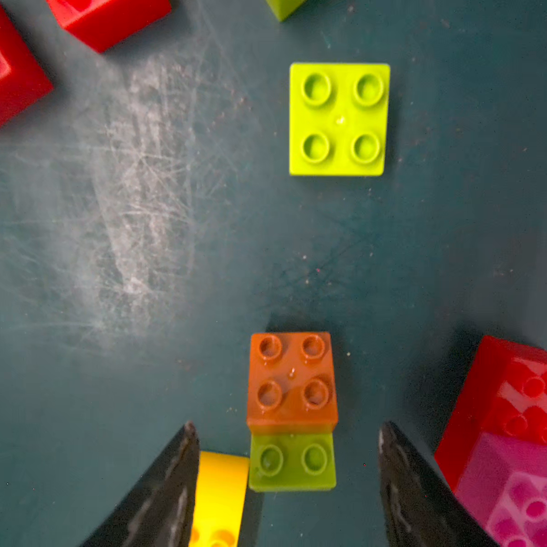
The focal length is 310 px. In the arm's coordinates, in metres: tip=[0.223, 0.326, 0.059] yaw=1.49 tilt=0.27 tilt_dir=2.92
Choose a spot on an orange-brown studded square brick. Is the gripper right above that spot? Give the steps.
Orange-brown studded square brick: pixel (291, 379)
Where the gripper would land: (278, 420)
Offset right in the image ≈ 0.005 m
Offset up in the image ≈ 0.009 m
Image right, in the arm's axes = (cos(yaw), sin(yaw)) = (cos(1.49), sin(1.49)) = (0.081, 0.997)
Image up, in the arm's axes = (-sin(yaw), cos(yaw)) = (-0.997, 0.081)
Move = offset right × image right + offset up × image up = 0.005 × (0.081, 0.997) + 0.009 × (-0.997, 0.081) = (-0.009, 0.006) m
Goal = tip + move = (0.223, 0.326) + (-0.009, 0.006) = (0.214, 0.332) m
Distance to move = √((-0.009)² + 0.006²) = 0.011 m
Lined up (within 0.02 m)? 0.011 < 0.02, so yes
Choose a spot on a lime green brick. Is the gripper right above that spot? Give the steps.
Lime green brick: pixel (291, 462)
Where the gripper would land: (278, 420)
Offset right in the image ≈ 0.005 m
Offset up in the image ≈ -0.014 m
Image right, in the arm's axes = (cos(yaw), sin(yaw)) = (cos(1.49), sin(1.49)) = (0.081, 0.997)
Image up, in the arm's axes = (-sin(yaw), cos(yaw)) = (-0.997, 0.081)
Move = offset right × image right + offset up × image up = 0.005 × (0.081, 0.997) + (-0.014) × (-0.997, 0.081) = (0.014, 0.004) m
Goal = tip + move = (0.223, 0.326) + (0.014, 0.004) = (0.237, 0.330) m
Distance to move = √(0.014² + 0.004²) = 0.015 m
Lined up (within 0.02 m)? 0.015 < 0.02, so yes
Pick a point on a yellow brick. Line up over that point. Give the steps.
Yellow brick: pixel (220, 488)
Where the gripper would land: (278, 420)
Offset right in the image ≈ -0.025 m
Offset up in the image ≈ -0.054 m
Image right, in the arm's axes = (cos(yaw), sin(yaw)) = (cos(1.49), sin(1.49)) = (0.081, 0.997)
Image up, in the arm's axes = (-sin(yaw), cos(yaw)) = (-0.997, 0.081)
Move = offset right × image right + offset up × image up = -0.025 × (0.081, 0.997) + (-0.054) × (-0.997, 0.081) = (0.052, -0.029) m
Goal = tip + move = (0.223, 0.326) + (0.052, -0.029) = (0.275, 0.297) m
Distance to move = √(0.052² + (-0.029)²) = 0.060 m
Already lined up (within 0.02 m)? 0.060 ≥ 0.02, so no
